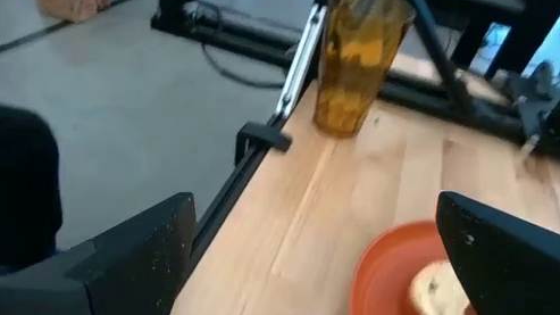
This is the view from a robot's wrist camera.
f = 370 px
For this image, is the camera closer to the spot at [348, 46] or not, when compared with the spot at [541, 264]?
nope
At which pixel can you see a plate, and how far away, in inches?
[381, 282], 11.5 in
